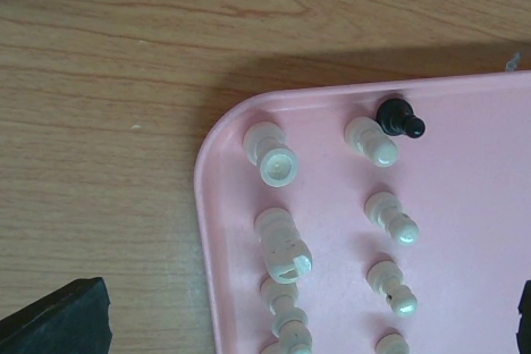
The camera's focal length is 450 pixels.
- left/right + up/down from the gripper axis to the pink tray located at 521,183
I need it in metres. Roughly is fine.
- right: 0.10 m, down: 0.04 m
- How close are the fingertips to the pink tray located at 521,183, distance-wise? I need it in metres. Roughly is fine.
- 0.16 m
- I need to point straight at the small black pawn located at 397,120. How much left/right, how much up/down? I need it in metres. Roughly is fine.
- right: 0.03 m, up: 0.01 m
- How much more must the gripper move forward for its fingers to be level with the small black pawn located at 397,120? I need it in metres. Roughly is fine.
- 0.09 m
